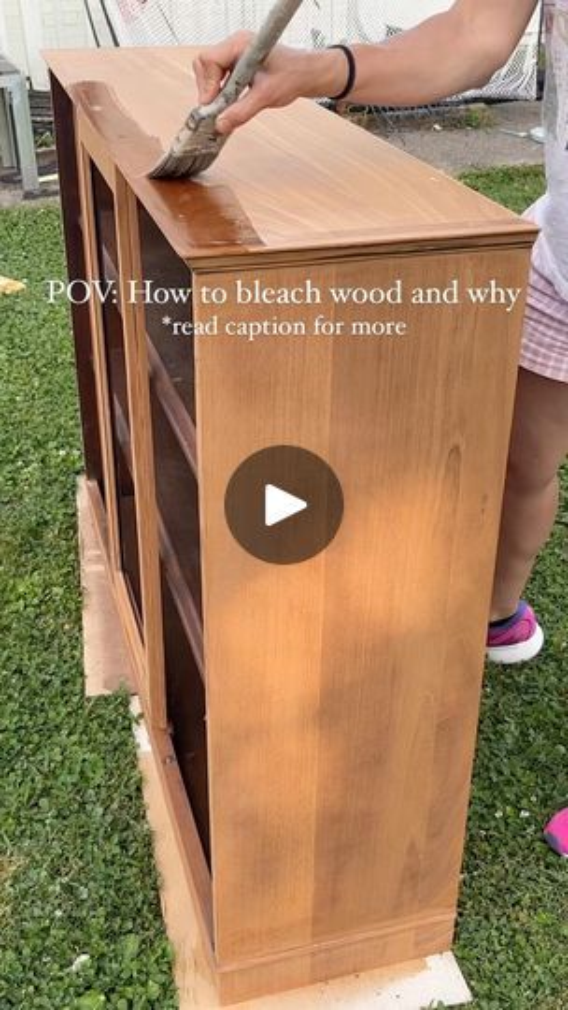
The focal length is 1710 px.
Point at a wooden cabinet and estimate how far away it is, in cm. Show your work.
Position in the image: (408, 558)
Endpoints: (184, 49), (348, 969)
Size in pixels = √((348 − 184)² + (969 − 49)²) = 935 px
True size ≈ 110.3 cm
Depth = focal length × true size ÷ size in pixels = 1710 × 110.3 ÷ 935 = 201.7 cm
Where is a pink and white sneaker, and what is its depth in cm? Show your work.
Position in the image: (514, 636)
Endpoints: (488, 659), (535, 618)
Size in pixels = √((535 − 488)² + (659 − 618)²) = 62 px
True size ≈ 10.5 cm
Depth = focal length × true size ÷ size in pixels = 1710 × 10.5 ÷ 62 = 289.6 cm
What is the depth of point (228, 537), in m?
1.87
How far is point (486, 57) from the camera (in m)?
2.14
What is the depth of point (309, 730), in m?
2.02
